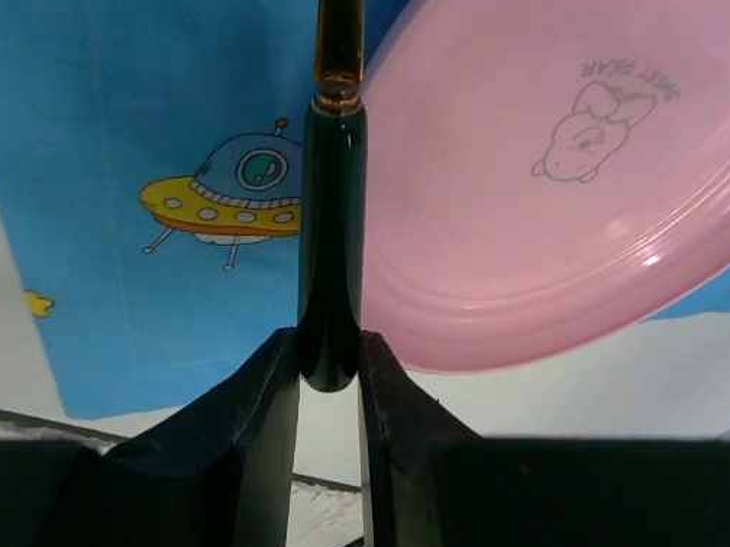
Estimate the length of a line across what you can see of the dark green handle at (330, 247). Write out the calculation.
True size: about 1.3 cm
Edges: (301, 246), (363, 249)
Apparent size = sqrt((363 - 301)^2 + (249 - 246)^2) = 62 px
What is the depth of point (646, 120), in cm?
18.7
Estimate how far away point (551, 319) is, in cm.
24.5
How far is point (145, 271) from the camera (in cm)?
17.0
